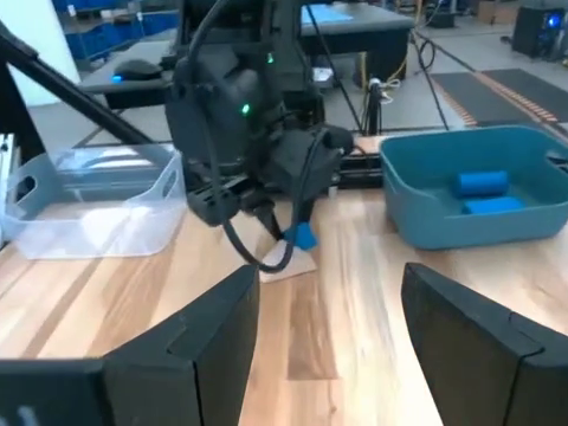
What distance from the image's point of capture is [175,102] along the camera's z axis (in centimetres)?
28.4

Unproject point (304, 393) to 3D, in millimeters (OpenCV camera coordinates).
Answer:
(16, 135, 286)

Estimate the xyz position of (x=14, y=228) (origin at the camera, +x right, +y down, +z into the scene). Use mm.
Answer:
(-298, 18, 430)

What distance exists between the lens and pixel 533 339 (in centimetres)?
6.2

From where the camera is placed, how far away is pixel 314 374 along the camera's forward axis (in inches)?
11.77

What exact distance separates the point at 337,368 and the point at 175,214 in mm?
282

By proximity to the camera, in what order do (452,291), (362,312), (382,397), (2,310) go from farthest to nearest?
(2,310) → (362,312) → (382,397) → (452,291)

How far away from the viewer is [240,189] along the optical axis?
0.357 meters

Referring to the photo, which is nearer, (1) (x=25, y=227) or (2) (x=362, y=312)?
(2) (x=362, y=312)

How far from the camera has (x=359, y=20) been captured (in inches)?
36.56

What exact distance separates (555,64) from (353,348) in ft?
15.339

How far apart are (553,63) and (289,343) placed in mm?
4749

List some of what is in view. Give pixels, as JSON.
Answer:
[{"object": "blue block", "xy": [302, 237]}]

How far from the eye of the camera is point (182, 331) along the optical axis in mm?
66

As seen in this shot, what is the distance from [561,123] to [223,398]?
3.242 metres

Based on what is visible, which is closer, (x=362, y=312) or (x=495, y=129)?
(x=362, y=312)

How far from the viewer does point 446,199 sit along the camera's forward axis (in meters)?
0.493

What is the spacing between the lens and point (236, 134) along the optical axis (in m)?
0.280
